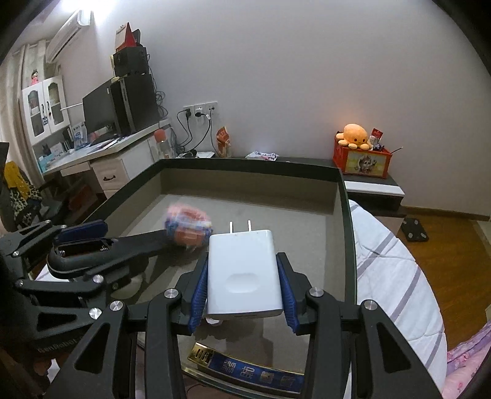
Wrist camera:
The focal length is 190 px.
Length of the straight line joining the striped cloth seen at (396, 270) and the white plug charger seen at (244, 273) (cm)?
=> Roughly 16.5 cm
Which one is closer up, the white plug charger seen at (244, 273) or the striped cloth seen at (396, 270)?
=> The white plug charger
